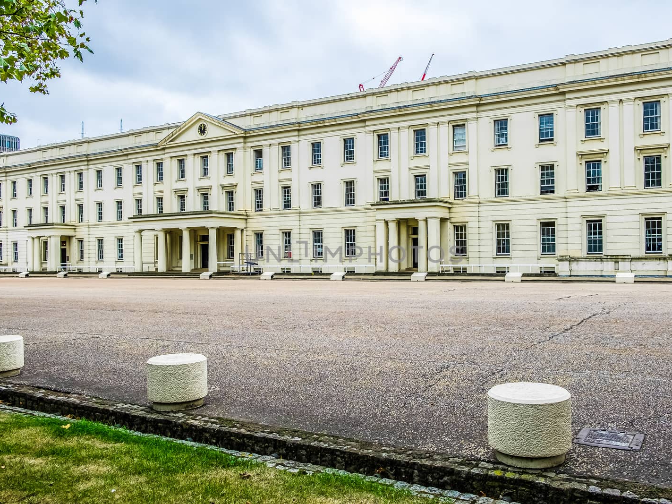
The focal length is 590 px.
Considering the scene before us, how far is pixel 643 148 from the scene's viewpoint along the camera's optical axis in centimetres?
3478

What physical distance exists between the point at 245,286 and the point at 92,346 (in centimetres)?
2109

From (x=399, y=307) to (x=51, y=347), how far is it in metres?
9.46

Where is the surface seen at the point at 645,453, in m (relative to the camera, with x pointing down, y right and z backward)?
(1.67, 2.57, -4.82)

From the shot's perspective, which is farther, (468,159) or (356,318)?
(468,159)

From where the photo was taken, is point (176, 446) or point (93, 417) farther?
point (93, 417)

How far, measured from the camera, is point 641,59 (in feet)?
114

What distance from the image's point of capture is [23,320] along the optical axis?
15474 millimetres

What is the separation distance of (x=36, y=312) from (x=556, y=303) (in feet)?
50.2

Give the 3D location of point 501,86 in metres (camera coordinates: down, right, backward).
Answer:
(-11.21, 11.18, -39.48)

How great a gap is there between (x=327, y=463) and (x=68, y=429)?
2.79 meters

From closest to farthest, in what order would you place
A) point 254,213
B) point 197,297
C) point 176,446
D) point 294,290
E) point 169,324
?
point 176,446 < point 169,324 < point 197,297 < point 294,290 < point 254,213

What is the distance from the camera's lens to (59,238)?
2439 inches

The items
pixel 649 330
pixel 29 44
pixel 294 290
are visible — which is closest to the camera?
pixel 29 44

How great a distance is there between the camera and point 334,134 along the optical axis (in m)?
46.3

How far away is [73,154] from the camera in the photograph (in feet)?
206

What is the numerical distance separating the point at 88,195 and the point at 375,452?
62647 mm

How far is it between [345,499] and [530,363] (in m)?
5.10

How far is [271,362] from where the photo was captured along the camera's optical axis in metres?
9.18

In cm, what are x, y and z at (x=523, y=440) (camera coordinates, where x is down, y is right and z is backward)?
(143, 142, -443)

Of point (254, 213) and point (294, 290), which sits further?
point (254, 213)

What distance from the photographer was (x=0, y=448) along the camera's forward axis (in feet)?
17.7

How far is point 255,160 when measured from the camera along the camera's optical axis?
50.4m
